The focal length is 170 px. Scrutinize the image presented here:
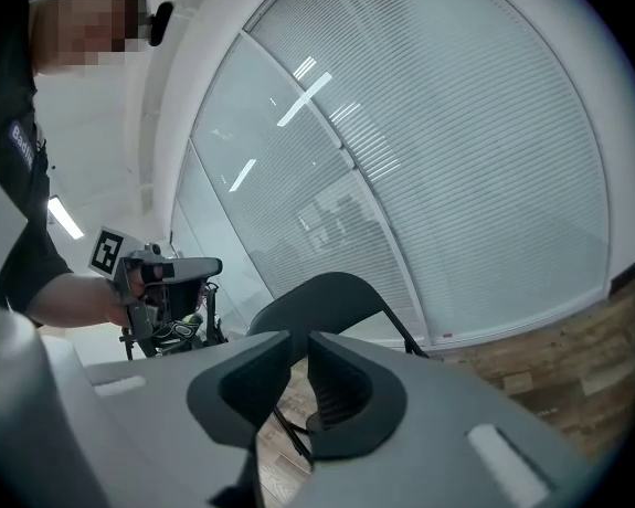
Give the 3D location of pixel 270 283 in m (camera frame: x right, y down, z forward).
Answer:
(-0.434, 0.271, 1.477)

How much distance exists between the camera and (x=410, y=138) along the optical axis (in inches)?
21.88

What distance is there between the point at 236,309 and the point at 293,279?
5.097ft

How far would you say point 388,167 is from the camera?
0.65m

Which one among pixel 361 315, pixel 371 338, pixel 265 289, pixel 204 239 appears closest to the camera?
pixel 361 315

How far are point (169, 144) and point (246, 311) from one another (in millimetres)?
2579

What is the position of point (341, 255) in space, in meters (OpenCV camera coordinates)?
(0.140, 0.010, 0.959)

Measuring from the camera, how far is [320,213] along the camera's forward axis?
0.92m

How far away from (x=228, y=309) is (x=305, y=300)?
2621 millimetres

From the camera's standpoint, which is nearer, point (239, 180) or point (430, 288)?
point (430, 288)

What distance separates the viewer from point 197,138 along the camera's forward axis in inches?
47.71

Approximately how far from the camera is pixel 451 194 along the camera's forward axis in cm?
56.2

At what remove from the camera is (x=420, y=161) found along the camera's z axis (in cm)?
57.7

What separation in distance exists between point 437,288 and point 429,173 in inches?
20.88

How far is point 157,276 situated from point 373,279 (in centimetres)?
91.2

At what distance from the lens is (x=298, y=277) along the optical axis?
123.2 centimetres

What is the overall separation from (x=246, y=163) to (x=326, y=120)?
0.67m

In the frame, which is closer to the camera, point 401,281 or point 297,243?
point 401,281

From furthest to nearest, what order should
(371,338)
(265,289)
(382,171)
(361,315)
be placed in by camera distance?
(265,289), (371,338), (382,171), (361,315)

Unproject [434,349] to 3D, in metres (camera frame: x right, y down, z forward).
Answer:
(0.692, 0.555, 0.803)

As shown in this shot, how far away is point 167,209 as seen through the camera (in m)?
2.35

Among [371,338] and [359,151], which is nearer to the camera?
[359,151]

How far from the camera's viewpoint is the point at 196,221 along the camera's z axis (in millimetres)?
1876
